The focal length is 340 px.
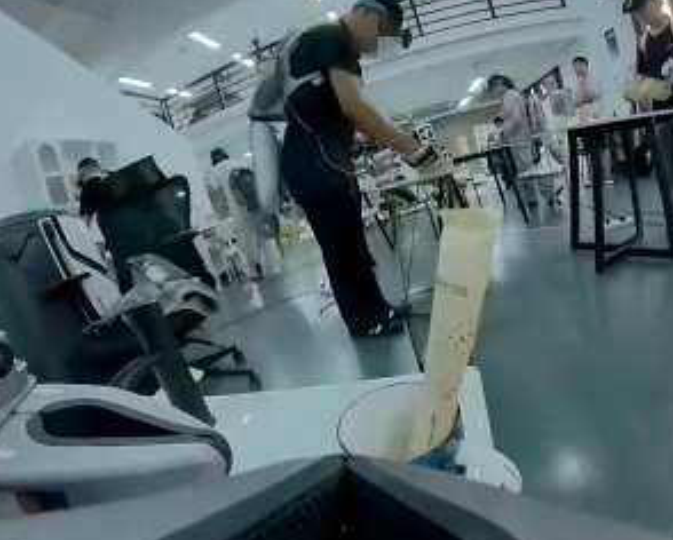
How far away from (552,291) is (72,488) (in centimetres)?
178.8

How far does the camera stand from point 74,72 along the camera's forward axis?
2662mm

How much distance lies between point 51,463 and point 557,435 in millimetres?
1008

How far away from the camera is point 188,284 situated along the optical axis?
1297 mm

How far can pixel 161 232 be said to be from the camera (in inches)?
60.08

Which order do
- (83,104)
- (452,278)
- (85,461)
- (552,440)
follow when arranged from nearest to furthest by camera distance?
(85,461), (452,278), (552,440), (83,104)

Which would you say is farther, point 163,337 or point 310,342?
point 310,342

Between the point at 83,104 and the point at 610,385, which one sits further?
the point at 83,104

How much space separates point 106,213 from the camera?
1.540 metres

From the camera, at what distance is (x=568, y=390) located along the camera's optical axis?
2.886 feet

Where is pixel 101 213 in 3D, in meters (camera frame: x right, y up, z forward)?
(-1.160, 0.288, 1.542)

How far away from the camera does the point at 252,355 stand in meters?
1.839

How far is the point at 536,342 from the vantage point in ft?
3.808

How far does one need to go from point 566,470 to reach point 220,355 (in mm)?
1501

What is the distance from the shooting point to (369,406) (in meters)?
0.218

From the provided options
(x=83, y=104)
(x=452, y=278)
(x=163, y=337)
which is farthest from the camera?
(x=83, y=104)

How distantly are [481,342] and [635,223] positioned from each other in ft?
4.666

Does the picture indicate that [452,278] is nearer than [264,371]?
Yes

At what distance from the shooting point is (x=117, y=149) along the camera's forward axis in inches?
123.87

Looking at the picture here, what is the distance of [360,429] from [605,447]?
0.853m

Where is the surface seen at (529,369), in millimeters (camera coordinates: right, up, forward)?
(648, -329, 1032)

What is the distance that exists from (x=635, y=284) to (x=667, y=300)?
212mm

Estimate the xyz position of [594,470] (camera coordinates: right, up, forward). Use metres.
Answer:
(0.598, -0.461, 0.610)
